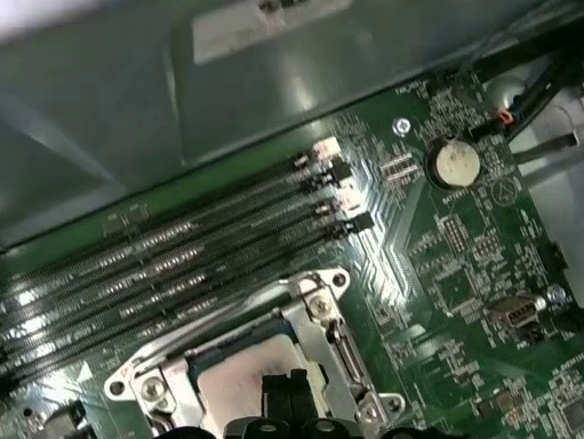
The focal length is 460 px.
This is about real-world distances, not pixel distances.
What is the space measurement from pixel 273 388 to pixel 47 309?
8.8 centimetres

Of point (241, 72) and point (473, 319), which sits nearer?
point (241, 72)

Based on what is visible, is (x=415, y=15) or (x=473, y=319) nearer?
(x=415, y=15)

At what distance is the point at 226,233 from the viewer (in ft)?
0.572

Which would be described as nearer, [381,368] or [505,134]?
[381,368]

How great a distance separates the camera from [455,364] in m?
0.195

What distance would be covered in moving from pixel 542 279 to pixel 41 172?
0.662 feet

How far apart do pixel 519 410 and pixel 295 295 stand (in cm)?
11.2

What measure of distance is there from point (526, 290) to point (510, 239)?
0.023 metres

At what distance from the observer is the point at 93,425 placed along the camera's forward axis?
0.162m

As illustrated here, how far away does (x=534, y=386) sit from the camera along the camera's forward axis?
7.99 inches

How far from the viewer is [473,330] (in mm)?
198

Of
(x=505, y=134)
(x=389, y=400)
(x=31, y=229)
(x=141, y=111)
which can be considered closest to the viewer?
(x=141, y=111)

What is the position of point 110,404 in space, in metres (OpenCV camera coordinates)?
(-0.067, 0.069, 0.164)

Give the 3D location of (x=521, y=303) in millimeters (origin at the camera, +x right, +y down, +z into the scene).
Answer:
(93, 34, 189)

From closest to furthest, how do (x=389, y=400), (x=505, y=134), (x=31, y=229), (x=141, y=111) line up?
(x=141, y=111)
(x=31, y=229)
(x=389, y=400)
(x=505, y=134)

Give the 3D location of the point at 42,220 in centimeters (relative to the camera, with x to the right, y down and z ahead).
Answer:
(-8.7, 0.0, 15.3)

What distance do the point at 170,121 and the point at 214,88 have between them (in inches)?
0.62

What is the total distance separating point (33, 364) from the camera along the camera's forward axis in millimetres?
157

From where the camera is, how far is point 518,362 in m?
0.202

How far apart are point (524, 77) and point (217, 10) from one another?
209mm

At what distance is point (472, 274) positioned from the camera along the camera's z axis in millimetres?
199

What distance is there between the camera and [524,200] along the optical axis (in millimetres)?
206
